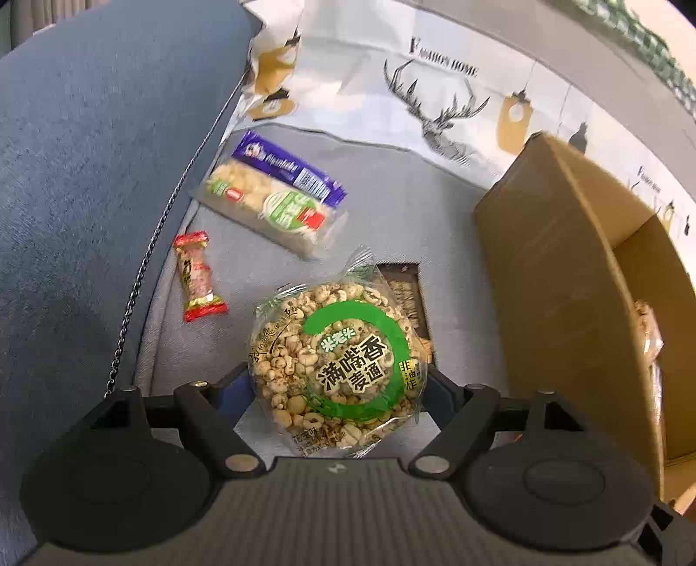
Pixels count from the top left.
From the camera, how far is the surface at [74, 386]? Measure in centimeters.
10.4

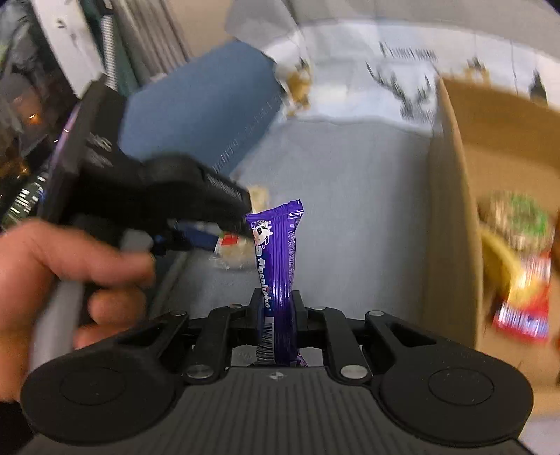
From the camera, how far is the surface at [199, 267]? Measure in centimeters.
30.6

